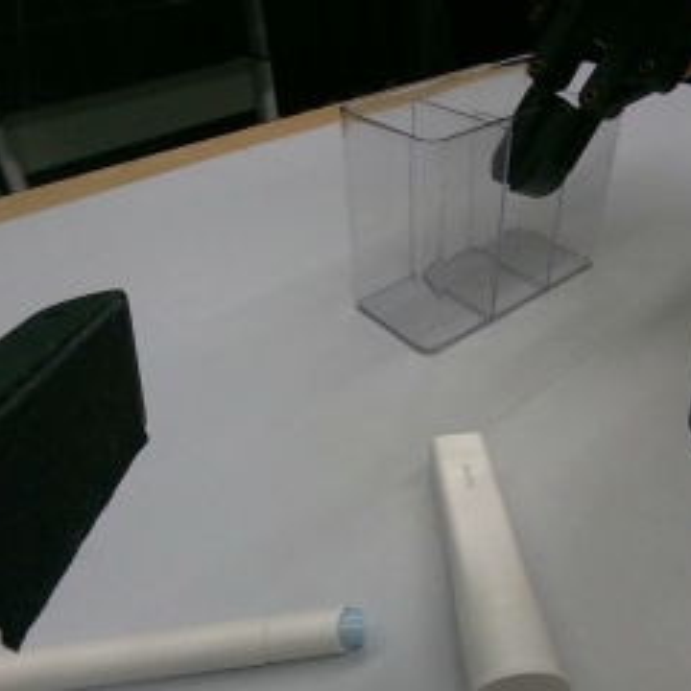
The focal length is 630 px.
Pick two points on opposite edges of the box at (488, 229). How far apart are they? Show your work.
Actual size ~ 11.6 cm
Edges: (478, 87), (495, 317)
Size in the image = sqrt((495 - 478)**2 + (317 - 87)**2) = 231 px
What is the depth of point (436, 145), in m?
0.233
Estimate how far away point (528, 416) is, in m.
0.263
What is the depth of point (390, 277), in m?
0.290
